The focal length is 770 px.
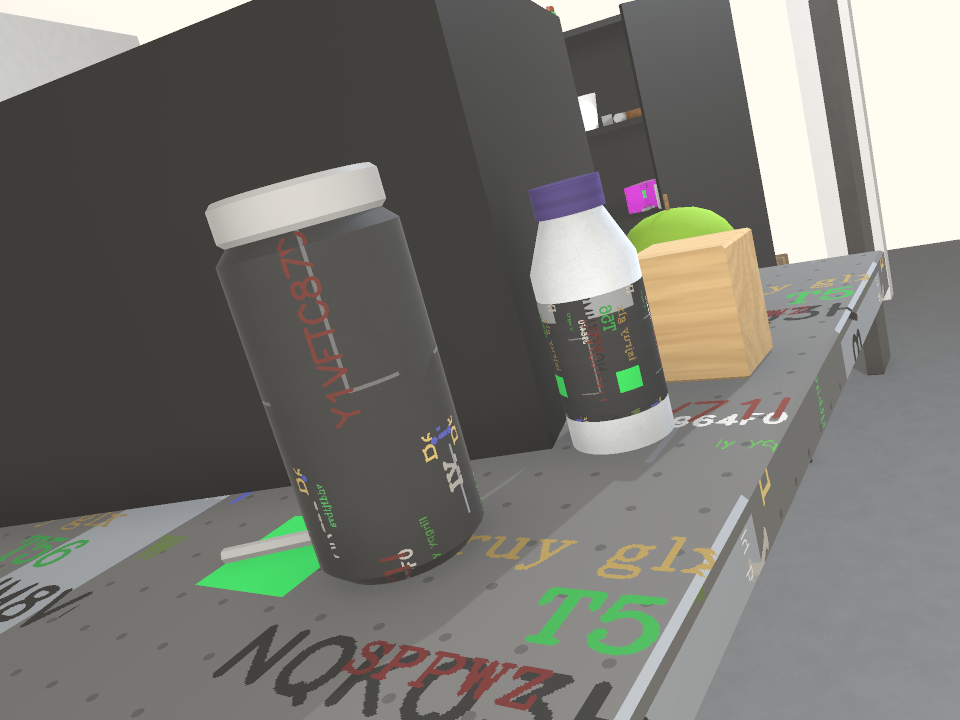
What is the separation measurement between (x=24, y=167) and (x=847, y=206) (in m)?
2.674

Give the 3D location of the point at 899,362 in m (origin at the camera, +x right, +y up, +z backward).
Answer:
(1.505, -0.009, -2.777)

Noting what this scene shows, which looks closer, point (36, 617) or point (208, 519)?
point (36, 617)

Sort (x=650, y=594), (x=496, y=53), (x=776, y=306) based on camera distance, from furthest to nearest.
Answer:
(x=776, y=306) > (x=496, y=53) > (x=650, y=594)

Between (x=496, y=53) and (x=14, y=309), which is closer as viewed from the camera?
(x=496, y=53)

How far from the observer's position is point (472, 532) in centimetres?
27.6

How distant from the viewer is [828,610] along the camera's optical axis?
158.8cm

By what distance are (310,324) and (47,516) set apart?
31.2 centimetres

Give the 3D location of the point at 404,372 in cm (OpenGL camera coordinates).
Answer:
(-2.5, -0.4, -25.5)

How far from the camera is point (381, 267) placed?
249 millimetres

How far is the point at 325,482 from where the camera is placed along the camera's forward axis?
0.257m

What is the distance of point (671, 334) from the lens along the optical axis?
0.385 meters

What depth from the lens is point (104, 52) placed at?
15.919 feet

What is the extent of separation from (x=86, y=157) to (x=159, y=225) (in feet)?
0.158

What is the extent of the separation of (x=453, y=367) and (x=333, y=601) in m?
0.123

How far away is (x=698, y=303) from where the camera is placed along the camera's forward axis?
37.1 cm

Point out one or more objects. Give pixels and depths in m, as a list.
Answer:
- block (707, 306): 0.369 m
- jar (348, 372): 0.246 m

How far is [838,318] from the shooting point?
42.4 cm
